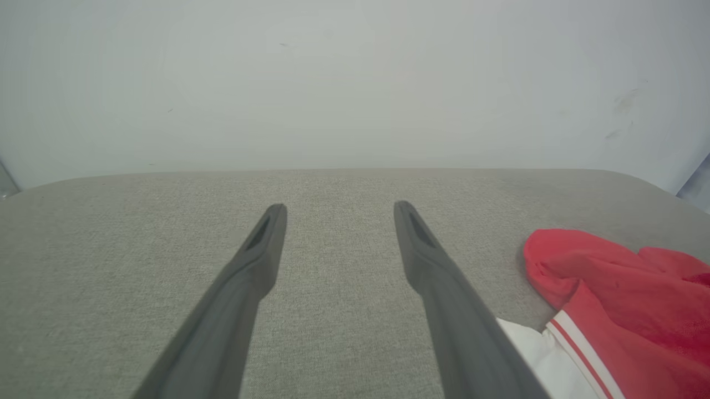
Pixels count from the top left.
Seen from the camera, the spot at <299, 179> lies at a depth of 0.390 meters.
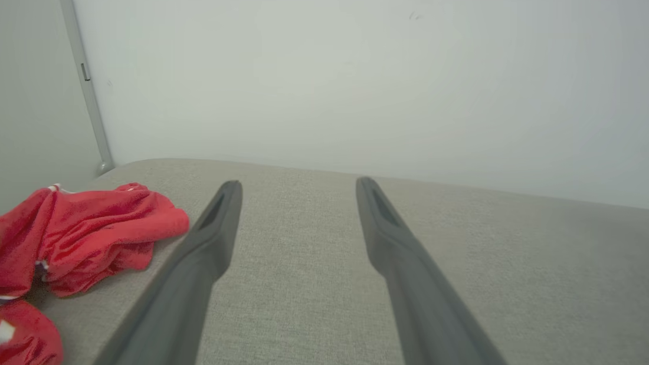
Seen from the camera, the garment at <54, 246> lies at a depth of 0.212 meters.
